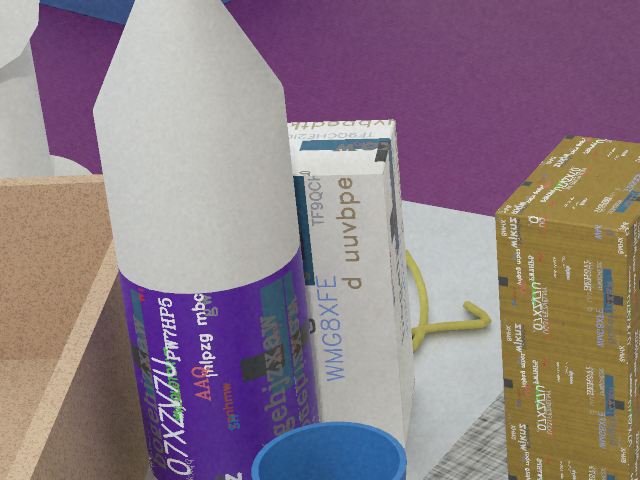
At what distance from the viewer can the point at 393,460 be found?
0.779 metres

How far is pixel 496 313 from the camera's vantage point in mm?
1065

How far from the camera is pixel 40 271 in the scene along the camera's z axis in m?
1.031

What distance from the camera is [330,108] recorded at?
10.592ft

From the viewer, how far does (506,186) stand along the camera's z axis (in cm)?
286.4

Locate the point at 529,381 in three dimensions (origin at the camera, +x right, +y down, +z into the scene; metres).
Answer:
(0.103, 0.069, 0.853)

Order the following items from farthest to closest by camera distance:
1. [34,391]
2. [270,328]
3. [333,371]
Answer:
[34,391] > [333,371] > [270,328]

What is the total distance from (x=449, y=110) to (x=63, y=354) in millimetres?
2387

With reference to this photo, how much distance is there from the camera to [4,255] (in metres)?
1.028

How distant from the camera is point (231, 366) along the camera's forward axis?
2.667ft

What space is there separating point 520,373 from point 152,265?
0.192 metres

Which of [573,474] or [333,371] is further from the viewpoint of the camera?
[333,371]

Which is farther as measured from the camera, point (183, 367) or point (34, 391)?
point (34, 391)

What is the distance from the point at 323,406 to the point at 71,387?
0.587 ft

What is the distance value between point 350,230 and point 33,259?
0.767 ft

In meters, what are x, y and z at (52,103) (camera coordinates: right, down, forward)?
(-0.519, -0.265, 3.377)

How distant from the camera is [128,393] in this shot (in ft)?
2.987

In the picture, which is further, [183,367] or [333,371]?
[333,371]

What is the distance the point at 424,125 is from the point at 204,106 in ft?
7.790

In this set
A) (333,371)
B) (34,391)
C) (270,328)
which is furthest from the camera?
(34,391)

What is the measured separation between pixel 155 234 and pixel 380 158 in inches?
5.85

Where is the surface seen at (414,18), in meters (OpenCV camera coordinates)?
(0.197, -0.461, 3.619)

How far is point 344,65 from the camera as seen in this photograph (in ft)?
11.209
